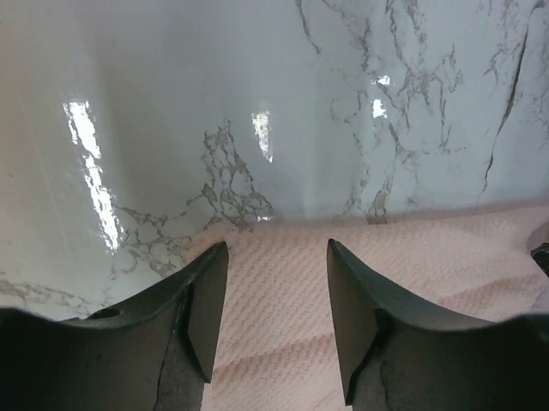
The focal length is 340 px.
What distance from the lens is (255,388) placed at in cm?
19.9

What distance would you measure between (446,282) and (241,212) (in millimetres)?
148

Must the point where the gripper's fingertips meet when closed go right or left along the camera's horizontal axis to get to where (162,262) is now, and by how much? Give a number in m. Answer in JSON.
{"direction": "left", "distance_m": 0.051}

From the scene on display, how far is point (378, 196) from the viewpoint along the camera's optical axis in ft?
0.573

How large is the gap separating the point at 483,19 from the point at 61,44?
0.170 m

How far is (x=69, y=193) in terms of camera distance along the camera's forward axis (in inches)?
4.94

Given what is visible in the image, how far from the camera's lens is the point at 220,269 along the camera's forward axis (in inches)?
4.93

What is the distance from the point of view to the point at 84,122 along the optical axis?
0.383 feet

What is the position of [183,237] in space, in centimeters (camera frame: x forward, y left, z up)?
(14.9, 4.3, -1.4)

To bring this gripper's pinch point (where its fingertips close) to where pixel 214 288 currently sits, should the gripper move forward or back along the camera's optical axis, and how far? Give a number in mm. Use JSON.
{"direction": "back", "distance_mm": 35}

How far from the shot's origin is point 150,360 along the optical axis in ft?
0.200

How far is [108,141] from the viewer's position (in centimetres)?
12.2

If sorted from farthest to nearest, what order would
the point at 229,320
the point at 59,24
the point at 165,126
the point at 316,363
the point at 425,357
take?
1. the point at 316,363
2. the point at 229,320
3. the point at 165,126
4. the point at 59,24
5. the point at 425,357

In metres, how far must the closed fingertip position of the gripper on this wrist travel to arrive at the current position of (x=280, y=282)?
0.032

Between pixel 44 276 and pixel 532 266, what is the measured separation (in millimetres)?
312

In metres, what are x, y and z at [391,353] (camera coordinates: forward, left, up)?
(0.063, -0.021, -0.028)

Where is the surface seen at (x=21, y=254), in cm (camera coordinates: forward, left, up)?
(12.9, 10.0, -1.9)

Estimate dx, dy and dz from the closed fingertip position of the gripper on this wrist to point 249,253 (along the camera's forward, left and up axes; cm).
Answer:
(1.3, 1.3, -0.4)

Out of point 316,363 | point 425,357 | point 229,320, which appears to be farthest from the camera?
point 316,363

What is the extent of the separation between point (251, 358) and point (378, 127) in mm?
142

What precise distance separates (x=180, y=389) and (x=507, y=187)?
214 mm

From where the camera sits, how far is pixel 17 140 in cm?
11.3

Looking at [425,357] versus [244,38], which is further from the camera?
[244,38]

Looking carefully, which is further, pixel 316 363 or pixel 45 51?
pixel 316 363

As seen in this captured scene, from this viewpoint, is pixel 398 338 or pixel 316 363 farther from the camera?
pixel 316 363

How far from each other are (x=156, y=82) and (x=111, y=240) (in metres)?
0.067

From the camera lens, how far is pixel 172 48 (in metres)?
0.116
